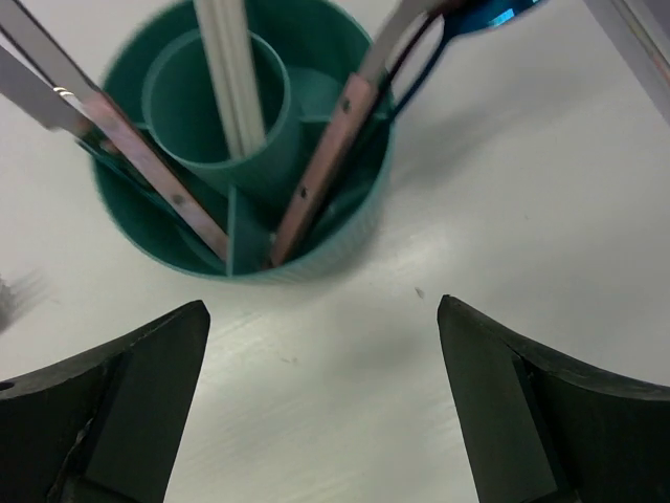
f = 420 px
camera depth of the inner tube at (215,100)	202 millimetres
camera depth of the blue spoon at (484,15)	151 millimetres
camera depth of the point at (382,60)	166 millimetres
